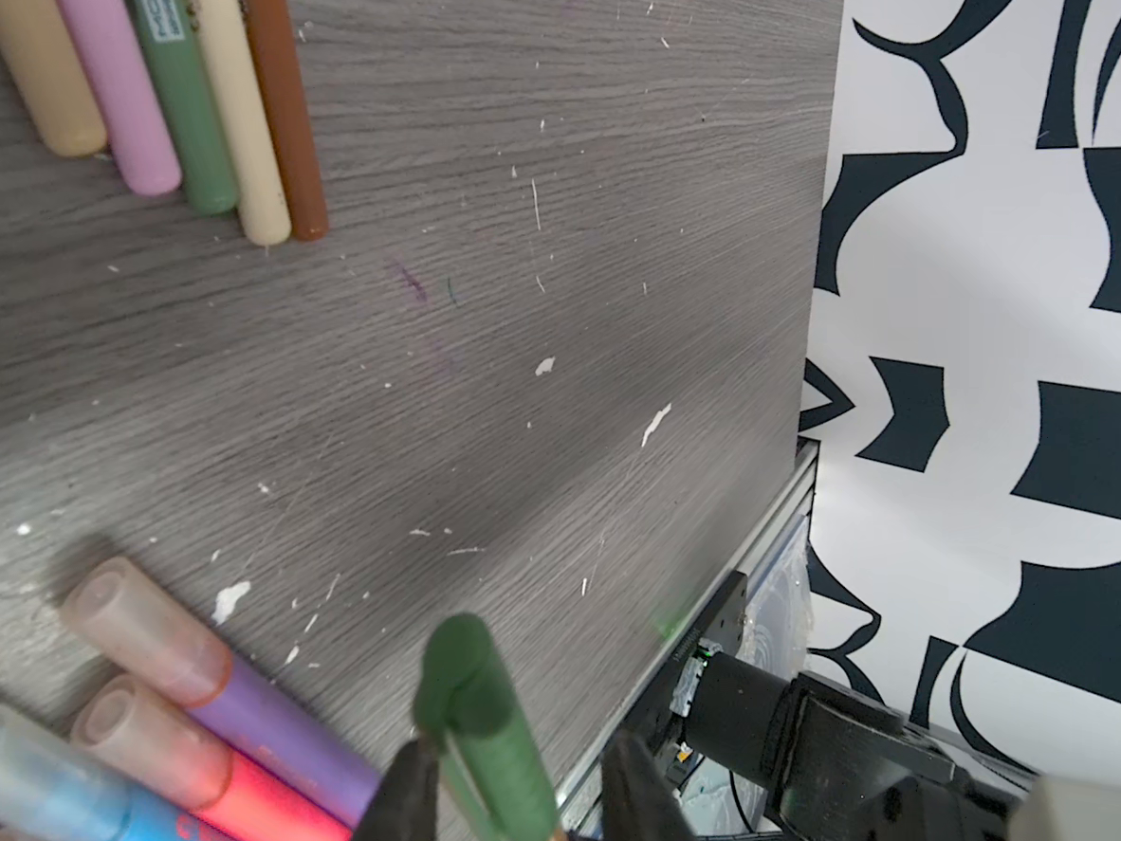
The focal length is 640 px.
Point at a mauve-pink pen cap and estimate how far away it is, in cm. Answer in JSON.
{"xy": [123, 613], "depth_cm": 13.0}
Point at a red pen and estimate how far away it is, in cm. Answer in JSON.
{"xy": [136, 732], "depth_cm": 13.5}
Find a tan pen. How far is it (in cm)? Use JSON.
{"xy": [79, 123], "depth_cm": 11.2}
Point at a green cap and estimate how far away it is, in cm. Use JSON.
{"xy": [465, 708], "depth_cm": 9.3}
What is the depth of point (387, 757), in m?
0.217
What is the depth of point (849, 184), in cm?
55.6
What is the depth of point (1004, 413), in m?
0.539
